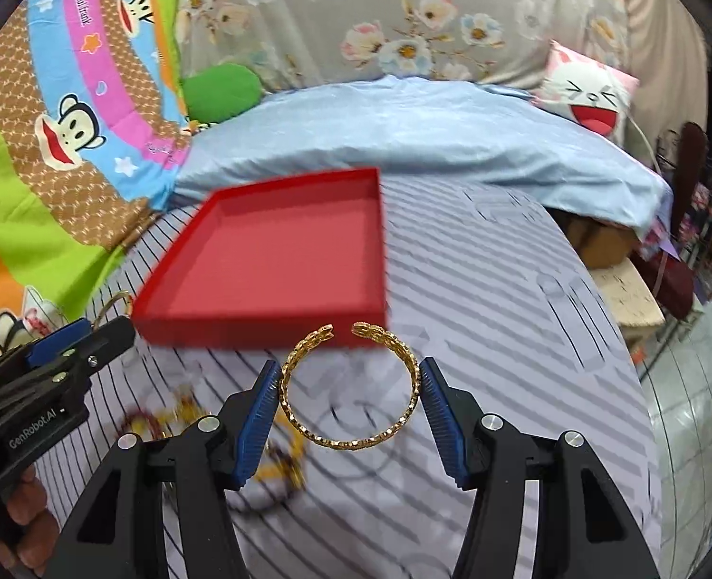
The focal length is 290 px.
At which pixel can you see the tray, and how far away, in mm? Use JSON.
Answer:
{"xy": [253, 325], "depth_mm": 206}

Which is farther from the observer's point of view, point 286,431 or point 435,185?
point 435,185

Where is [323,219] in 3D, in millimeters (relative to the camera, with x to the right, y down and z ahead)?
(-41, -89, 366)

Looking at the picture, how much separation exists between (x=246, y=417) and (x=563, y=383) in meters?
0.218

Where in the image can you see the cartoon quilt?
(82,115)

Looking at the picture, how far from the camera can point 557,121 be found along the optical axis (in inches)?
25.91

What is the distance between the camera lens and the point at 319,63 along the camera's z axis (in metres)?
0.943

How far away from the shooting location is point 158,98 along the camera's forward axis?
578mm

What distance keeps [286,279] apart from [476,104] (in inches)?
33.03

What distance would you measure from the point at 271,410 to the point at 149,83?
3.141 ft

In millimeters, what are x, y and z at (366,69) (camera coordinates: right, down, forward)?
(47, -908, 967)

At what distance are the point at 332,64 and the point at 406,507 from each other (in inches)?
52.63

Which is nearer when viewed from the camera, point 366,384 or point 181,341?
point 366,384

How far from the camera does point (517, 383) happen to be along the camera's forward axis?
18.6 centimetres

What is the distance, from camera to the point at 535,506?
121mm

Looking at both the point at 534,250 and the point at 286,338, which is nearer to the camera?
the point at 286,338

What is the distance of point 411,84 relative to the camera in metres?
0.916

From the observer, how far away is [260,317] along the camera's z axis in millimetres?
198

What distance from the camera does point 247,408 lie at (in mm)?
79
